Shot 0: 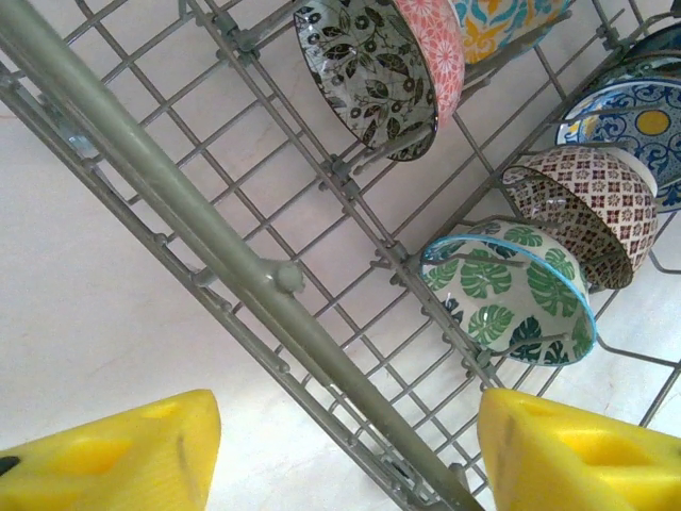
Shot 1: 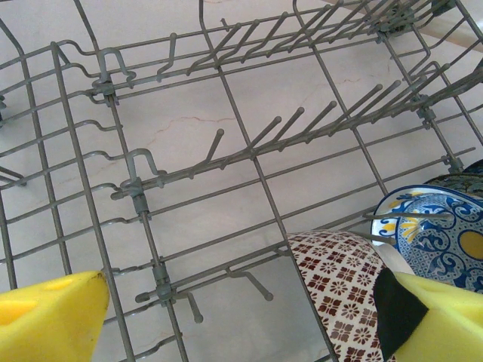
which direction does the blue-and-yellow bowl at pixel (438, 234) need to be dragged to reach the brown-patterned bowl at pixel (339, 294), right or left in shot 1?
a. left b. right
a
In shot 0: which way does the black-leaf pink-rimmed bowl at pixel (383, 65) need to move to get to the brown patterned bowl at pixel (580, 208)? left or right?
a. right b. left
a
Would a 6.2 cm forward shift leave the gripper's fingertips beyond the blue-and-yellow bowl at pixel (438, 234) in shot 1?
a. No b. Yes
a
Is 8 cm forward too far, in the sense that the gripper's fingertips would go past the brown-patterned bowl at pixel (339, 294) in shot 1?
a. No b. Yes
b
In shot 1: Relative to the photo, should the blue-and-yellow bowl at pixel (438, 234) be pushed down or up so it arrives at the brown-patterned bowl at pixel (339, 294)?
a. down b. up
a
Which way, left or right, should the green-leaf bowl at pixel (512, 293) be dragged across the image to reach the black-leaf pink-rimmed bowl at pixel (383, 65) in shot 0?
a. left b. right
a
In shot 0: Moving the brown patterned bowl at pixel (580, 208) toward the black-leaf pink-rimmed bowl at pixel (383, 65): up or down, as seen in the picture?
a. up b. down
a
